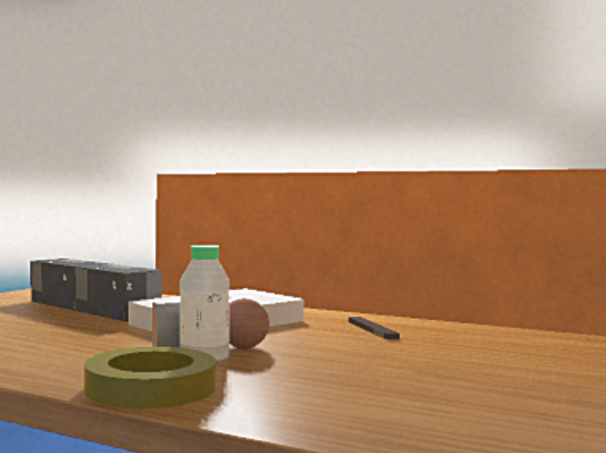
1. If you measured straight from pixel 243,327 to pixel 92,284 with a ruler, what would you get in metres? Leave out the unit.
0.316
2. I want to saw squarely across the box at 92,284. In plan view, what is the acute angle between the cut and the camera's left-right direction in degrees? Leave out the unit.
53
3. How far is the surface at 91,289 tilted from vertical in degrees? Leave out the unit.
0
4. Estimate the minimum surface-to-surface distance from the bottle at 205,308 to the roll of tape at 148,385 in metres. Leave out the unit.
0.044
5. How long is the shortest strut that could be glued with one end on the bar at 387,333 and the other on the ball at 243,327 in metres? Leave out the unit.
0.151
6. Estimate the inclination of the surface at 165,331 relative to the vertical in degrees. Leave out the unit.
0
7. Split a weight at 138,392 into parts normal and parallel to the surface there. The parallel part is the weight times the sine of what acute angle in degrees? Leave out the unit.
90
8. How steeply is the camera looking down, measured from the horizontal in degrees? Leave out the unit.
2
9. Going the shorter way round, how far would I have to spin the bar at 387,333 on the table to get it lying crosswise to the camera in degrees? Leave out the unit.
71
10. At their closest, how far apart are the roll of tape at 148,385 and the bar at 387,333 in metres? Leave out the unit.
0.270
